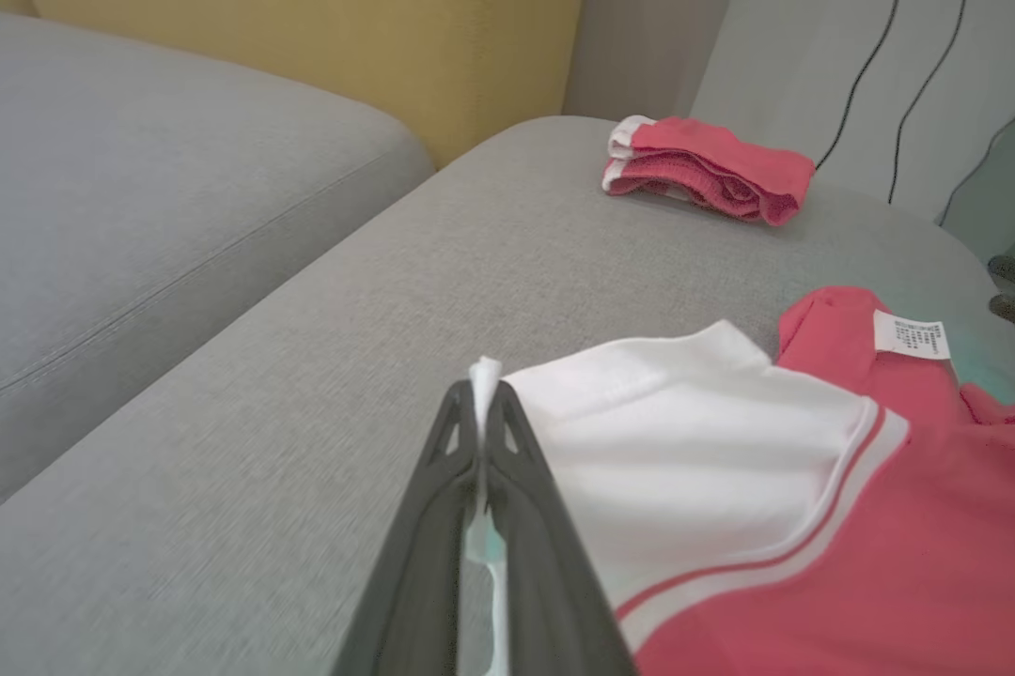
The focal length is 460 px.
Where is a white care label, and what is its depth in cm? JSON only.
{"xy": [906, 336], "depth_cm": 21.9}
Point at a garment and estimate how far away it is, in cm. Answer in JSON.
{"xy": [680, 158], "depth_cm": 33.3}
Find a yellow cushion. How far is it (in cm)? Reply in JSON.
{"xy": [455, 64], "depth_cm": 53.8}
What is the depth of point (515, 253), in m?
0.31
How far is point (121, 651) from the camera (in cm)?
14.9
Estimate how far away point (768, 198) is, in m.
0.33
